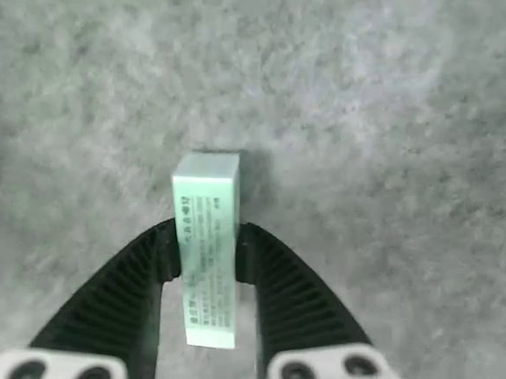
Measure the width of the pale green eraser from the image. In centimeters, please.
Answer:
1.6 cm wide.
